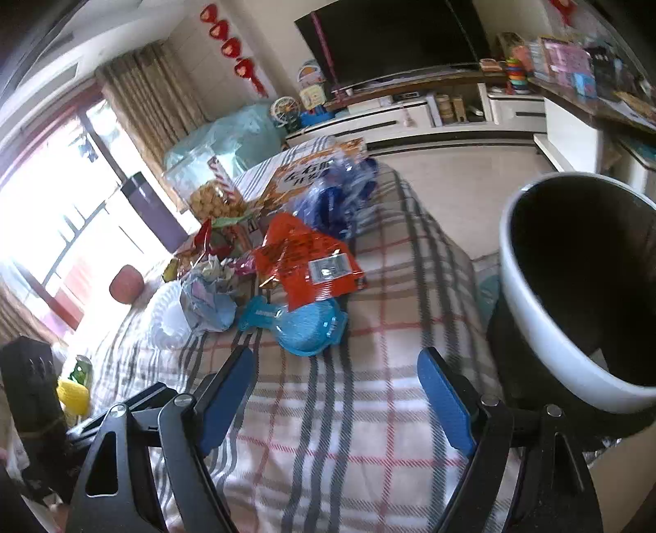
Question: Looking at this photo, what's the depth of the white-rimmed bin located at (533, 312)?
[A] 1.3 inches
[B] 2.2 inches
[C] 3.7 inches
Answer: C

Question: Looking at this photo, what's the depth of the spot at pixel (253, 491)?
[A] 8.1 inches
[B] 4.3 inches
Answer: B

Question: Looking at this photo, what's the depth of the spot at pixel (258, 408)?
[A] 8.9 inches
[B] 13.4 inches
[C] 5.9 inches
Answer: C

Question: Looking at this photo, what's the depth of the spot at pixel (284, 174)?
[A] 14.3 inches
[B] 8.8 inches
Answer: A

Question: Looking at this photo, what's the depth of the spot at pixel (397, 298)?
[A] 6.0 inches
[B] 8.6 inches
Answer: A

